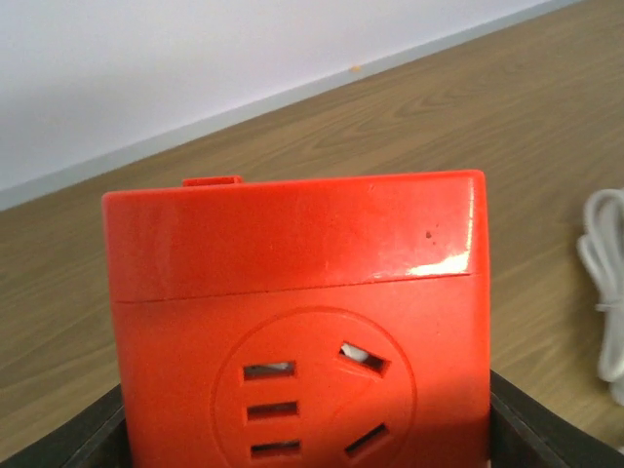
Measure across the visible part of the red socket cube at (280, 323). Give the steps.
Real size ≈ 5.7 cm
Edges: (114, 328), (489, 318)
Apparent size = √((489 - 114)² + (328 - 318)²) = 375 px
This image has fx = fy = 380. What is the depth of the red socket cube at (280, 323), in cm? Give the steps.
Distance from the camera = focal length · real size / apparent size = 380 · 5.7 / 375 = 5.8 cm
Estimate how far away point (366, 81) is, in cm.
39.5
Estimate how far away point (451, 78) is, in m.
0.411
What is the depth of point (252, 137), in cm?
34.3
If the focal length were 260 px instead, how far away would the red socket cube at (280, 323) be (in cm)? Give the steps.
Distance from the camera = focal length · real size / apparent size = 260 · 5.7 / 375 = 4.0 cm
